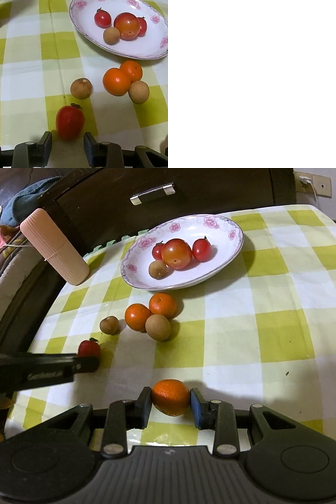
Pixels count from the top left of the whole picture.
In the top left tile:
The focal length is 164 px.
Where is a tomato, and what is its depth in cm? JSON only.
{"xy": [70, 122], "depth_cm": 15.0}
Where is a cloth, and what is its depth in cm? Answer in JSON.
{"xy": [25, 86], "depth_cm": 19.9}
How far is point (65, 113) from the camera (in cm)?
15.2
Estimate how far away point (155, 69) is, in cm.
22.7
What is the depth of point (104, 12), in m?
0.233
